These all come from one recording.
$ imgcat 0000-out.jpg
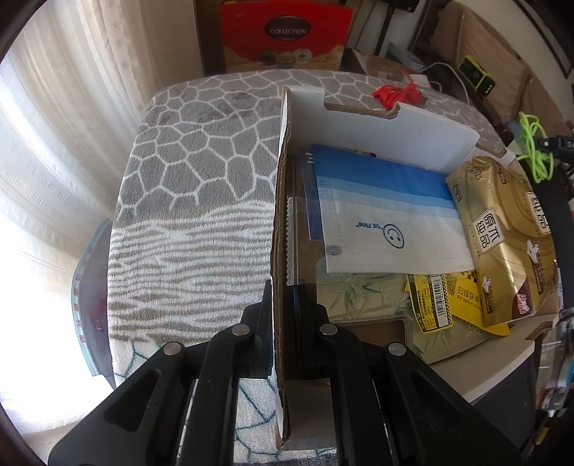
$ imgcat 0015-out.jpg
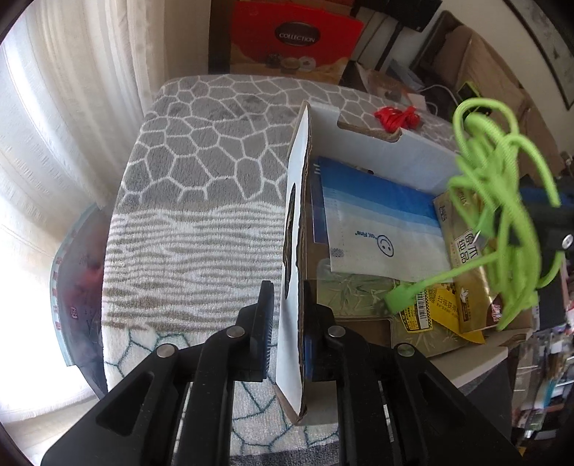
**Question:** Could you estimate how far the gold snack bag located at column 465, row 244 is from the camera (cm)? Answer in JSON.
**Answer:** {"result_cm": 15.3}

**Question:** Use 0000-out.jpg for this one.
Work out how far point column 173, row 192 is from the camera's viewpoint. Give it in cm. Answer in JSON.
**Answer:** {"result_cm": 15.6}

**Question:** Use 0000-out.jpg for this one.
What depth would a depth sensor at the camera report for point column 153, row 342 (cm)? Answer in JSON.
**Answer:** {"result_cm": 11.4}

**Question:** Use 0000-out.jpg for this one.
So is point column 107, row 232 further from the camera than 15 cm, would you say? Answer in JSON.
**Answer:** {"result": true}

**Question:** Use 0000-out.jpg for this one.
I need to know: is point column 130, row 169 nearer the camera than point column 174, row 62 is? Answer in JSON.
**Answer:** {"result": true}

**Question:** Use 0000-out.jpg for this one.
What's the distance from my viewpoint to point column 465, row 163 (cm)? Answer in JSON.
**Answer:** {"result_cm": 14.0}

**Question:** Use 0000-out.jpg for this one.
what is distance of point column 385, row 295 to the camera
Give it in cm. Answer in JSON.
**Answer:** {"result_cm": 12.1}

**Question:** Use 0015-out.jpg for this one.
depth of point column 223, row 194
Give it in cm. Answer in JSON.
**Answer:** {"result_cm": 16.8}

